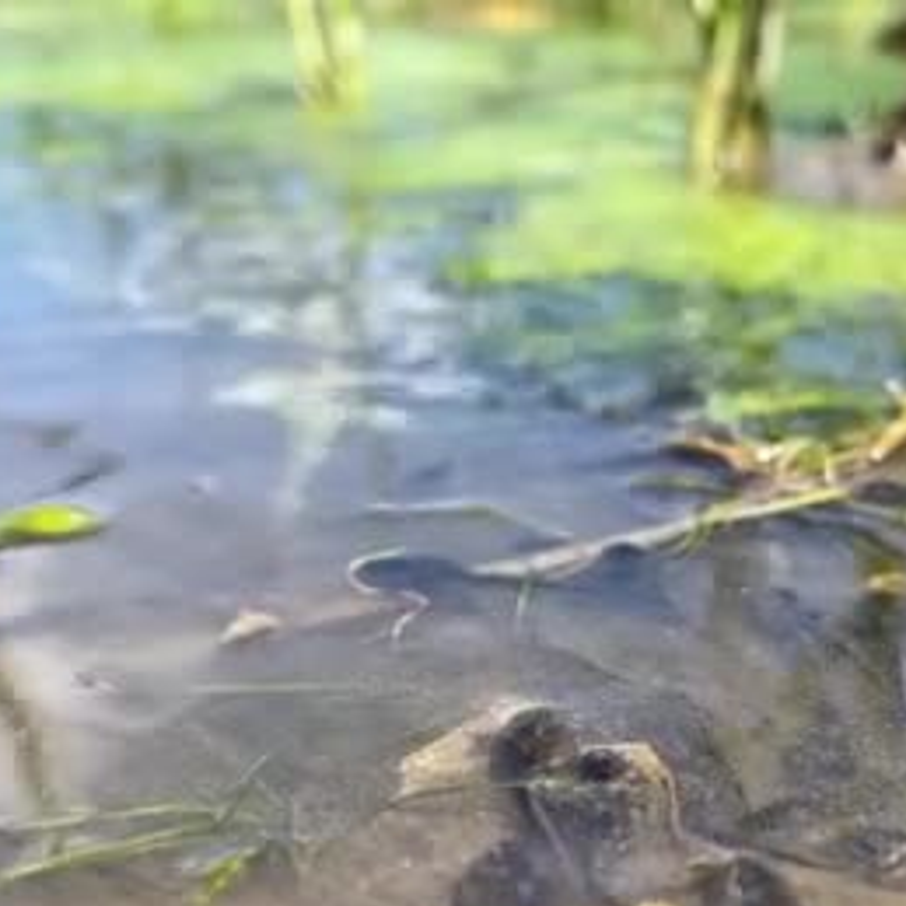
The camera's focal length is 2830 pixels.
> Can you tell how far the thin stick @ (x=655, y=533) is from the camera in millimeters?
Close to 337mm.
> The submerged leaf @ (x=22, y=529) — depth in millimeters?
Estimated at 339mm.
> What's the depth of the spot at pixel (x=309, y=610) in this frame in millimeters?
It's about 319mm away.
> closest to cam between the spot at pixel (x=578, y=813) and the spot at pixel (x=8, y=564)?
The spot at pixel (x=578, y=813) is closest.
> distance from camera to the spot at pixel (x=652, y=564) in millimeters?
The depth is 332mm.
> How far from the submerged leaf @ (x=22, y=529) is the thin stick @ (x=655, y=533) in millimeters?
Around 76mm, point to point.
